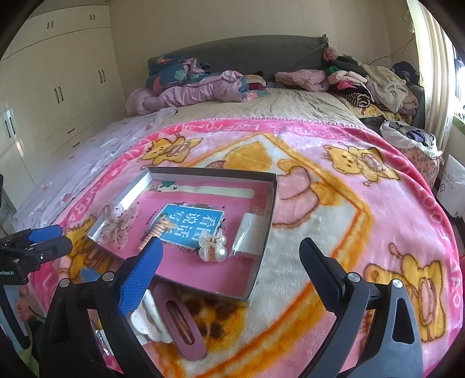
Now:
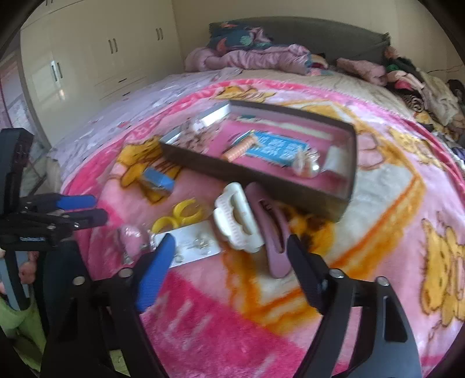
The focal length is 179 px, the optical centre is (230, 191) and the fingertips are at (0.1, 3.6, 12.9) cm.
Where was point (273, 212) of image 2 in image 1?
[179, 310]
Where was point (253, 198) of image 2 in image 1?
[160, 301]
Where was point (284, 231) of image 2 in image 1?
[191, 327]
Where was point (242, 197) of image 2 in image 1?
[150, 302]
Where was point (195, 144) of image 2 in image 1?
[116, 236]
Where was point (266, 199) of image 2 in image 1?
[171, 298]
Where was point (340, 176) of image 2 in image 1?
[252, 255]
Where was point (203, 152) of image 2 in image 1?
[122, 247]
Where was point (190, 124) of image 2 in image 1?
[111, 211]
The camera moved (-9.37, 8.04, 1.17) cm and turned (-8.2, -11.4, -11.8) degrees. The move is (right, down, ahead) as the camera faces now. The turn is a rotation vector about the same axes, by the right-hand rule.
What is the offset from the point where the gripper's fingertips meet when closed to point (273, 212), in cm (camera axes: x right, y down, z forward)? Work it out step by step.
In image 1: (179, 310)
Lens distortion: too large to triangulate
Estimated depth ≈ 18.4 cm
Right of the camera = (x − centre x) × depth / focal length = (273 − 230) × 18.4 / 179 = 4.4 cm
Down from the camera = (y − centre y) × depth / focal length = (212 − 191) × 18.4 / 179 = 2.2 cm
Offset = (right, down, depth) − fingertips = (4.4, 2.2, 18.4) − (0.1, 3.6, 12.9) = (4.3, -1.4, 5.5) cm
Is that point where the fingertips would close? no
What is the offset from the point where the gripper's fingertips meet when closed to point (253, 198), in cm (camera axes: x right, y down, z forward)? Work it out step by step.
In image 1: (160, 301)
Lens distortion: too large to triangulate
Estimated depth ≈ 19.2 cm
Right of the camera = (x − centre x) × depth / focal length = (253 − 230) × 19.2 / 179 = 2.5 cm
Down from the camera = (y − centre y) × depth / focal length = (198 − 191) × 19.2 / 179 = 0.8 cm
Offset = (right, down, depth) − fingertips = (2.5, 0.8, 19.2) − (0.1, 3.6, 12.9) = (2.4, -2.8, 6.3) cm
Is that point where the fingertips would close? no
